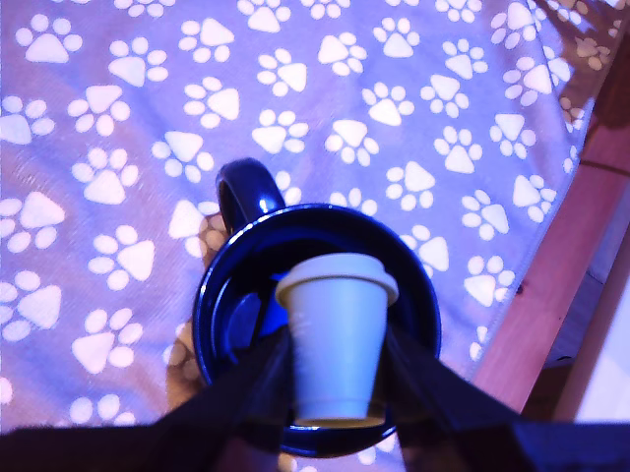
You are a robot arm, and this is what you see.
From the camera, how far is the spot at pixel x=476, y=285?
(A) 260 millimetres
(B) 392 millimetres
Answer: (A)
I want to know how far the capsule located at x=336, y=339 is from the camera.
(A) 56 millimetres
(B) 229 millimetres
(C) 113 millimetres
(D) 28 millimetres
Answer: (C)
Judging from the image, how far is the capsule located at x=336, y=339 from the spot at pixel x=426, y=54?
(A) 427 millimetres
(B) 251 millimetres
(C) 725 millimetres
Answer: (B)
